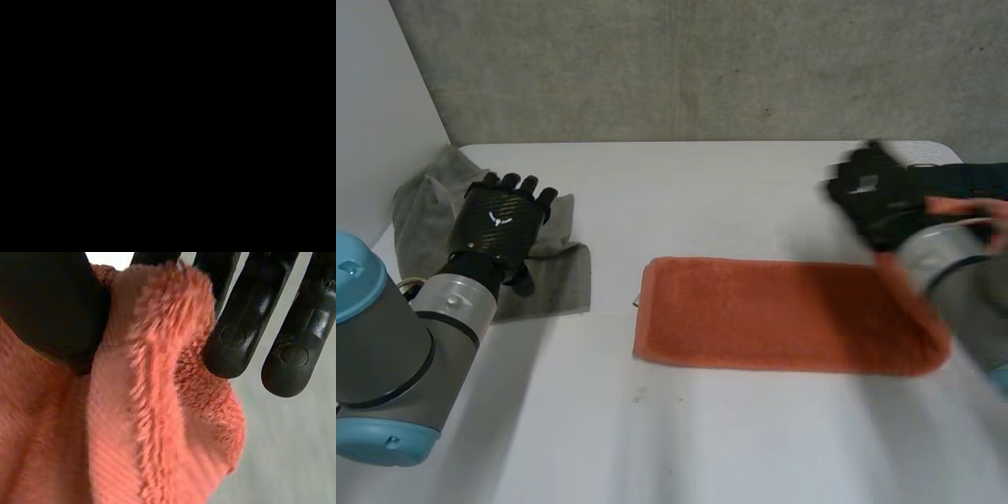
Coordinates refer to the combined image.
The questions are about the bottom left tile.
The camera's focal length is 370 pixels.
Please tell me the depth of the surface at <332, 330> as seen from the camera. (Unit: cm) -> about 58.4cm
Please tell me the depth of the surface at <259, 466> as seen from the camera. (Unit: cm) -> about 59.4cm
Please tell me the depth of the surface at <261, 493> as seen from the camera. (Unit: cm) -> about 58.7cm
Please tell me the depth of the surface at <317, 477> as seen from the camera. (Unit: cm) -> about 56.2cm
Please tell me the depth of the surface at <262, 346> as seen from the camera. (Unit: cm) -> about 61.7cm
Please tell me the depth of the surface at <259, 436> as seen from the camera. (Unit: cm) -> about 60.1cm
